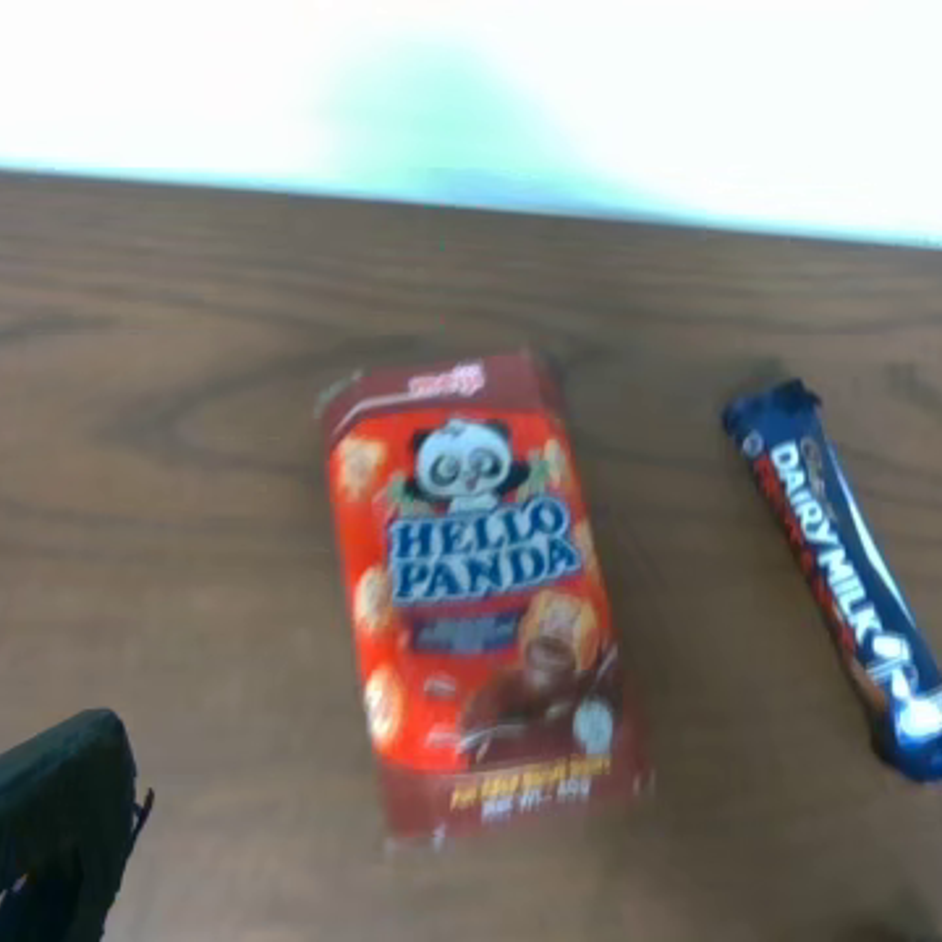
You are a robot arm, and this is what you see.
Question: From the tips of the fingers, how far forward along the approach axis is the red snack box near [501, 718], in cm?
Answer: 11.4 cm

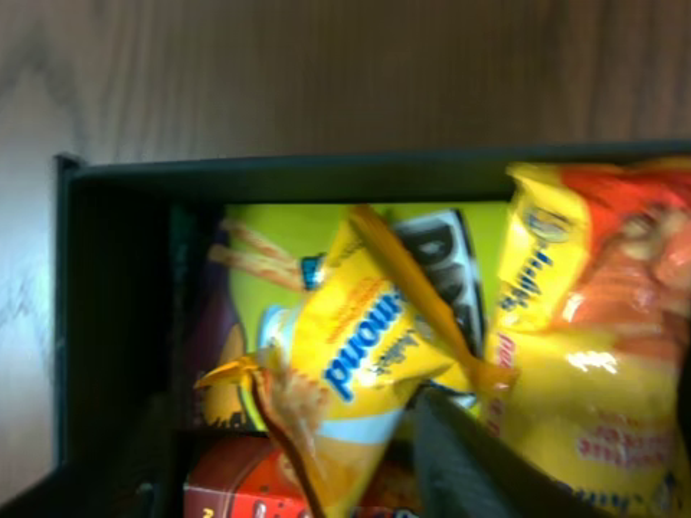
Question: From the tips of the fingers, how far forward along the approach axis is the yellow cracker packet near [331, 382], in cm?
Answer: 2.0 cm

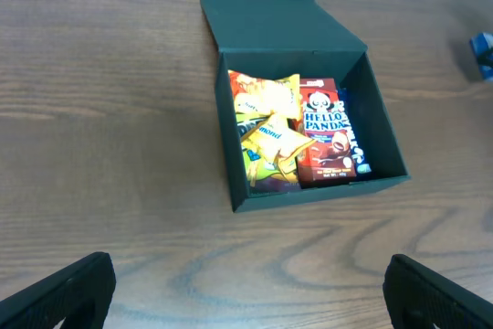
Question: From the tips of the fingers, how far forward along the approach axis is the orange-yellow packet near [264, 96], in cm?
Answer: 28.9 cm

